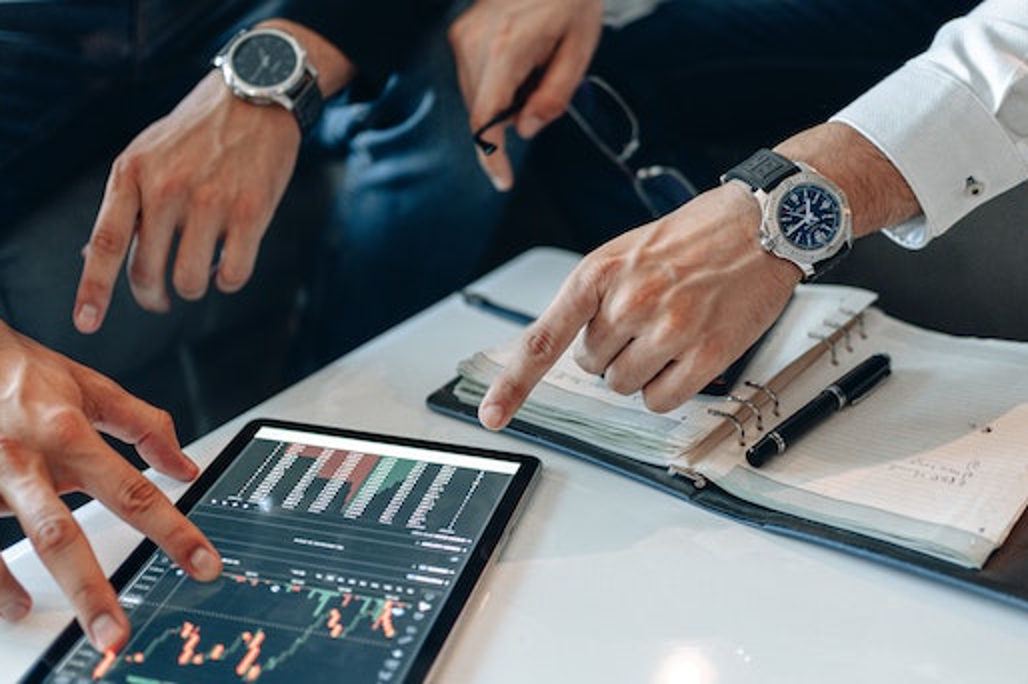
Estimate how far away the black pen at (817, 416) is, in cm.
75.8
